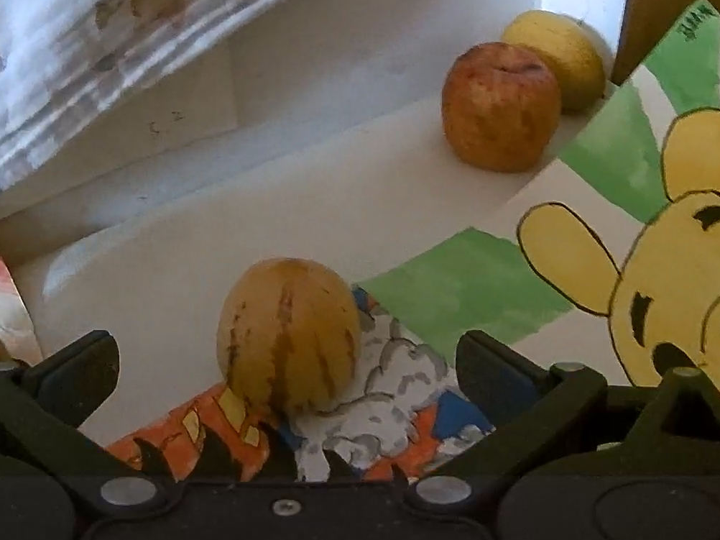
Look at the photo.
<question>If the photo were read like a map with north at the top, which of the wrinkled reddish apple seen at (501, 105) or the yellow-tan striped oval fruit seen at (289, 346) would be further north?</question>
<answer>the wrinkled reddish apple</answer>
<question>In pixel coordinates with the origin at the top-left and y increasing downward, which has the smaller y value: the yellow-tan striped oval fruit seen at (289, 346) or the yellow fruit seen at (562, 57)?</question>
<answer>the yellow fruit</answer>
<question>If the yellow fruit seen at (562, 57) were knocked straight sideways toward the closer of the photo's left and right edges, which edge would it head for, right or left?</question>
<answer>right</answer>
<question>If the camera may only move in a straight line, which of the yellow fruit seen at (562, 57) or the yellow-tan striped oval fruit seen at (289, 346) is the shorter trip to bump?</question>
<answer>the yellow-tan striped oval fruit</answer>
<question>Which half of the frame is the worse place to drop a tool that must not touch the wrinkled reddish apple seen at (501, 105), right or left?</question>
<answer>right</answer>
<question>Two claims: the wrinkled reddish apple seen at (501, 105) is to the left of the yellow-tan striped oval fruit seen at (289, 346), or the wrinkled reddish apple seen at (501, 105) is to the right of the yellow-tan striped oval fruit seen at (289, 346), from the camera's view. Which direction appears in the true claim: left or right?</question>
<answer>right</answer>
